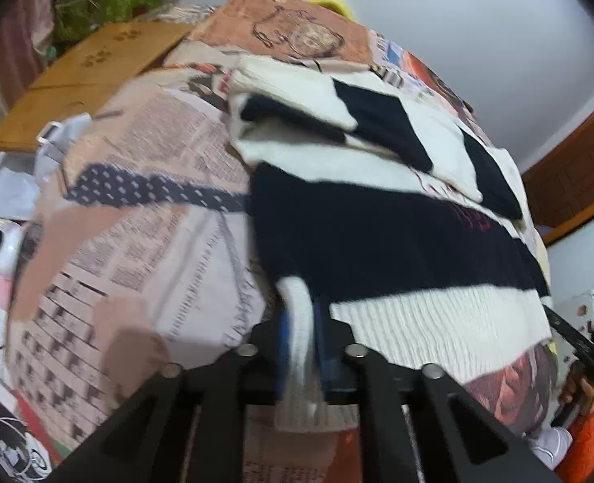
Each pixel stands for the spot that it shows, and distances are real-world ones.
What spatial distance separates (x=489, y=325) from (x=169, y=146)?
0.28 meters

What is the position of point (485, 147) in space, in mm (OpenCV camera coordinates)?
(338, -169, 329)

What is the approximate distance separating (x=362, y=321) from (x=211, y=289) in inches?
3.33

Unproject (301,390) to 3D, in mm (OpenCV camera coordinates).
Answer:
(1, 60, 88)

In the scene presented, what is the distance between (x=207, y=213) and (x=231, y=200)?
0.075 feet

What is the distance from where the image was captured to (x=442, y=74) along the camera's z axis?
44.64 inches

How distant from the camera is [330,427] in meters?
0.08

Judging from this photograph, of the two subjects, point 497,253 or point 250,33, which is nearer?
point 497,253

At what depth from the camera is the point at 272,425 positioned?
0.09 metres

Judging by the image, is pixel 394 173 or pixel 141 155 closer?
pixel 141 155

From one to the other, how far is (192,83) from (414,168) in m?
0.26

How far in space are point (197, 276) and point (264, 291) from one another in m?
0.04

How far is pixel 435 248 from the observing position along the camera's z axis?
6.07 inches

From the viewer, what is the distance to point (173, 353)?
11.0 cm

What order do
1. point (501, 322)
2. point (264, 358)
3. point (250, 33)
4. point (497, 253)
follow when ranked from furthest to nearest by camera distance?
point (250, 33), point (497, 253), point (501, 322), point (264, 358)

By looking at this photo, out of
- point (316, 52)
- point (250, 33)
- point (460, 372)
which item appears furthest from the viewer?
point (316, 52)

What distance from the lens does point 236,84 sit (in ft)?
0.62

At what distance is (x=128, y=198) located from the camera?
160mm

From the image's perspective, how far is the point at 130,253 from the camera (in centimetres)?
13.8

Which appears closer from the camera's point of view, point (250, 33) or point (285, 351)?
point (285, 351)

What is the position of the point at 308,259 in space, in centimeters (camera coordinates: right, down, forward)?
(0.6, 1.0, 14.0)

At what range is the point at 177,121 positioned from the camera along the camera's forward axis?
0.650 feet

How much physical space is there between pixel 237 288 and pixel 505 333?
0.18 m
